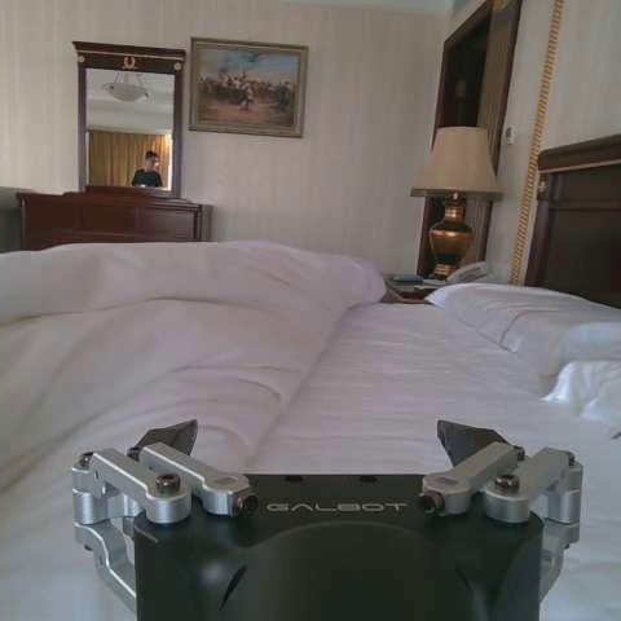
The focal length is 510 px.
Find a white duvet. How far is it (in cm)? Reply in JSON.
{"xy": [31, 359], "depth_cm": 43.1}
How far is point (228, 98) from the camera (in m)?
3.517
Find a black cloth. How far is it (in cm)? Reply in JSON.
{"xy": [142, 177], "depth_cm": 358.5}
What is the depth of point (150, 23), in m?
3.414
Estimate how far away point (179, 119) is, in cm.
350.9
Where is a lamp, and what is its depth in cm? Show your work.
Location: (459, 168)
Edges: (441, 128), (469, 246)
Size in the image = sqrt((469 - 441)^2 + (246 - 128)^2) = 121 px
Real size: about 58.0 cm
Depth = focal length * real size / size in the image = 510 * 58.0 / 121 = 244.5 cm
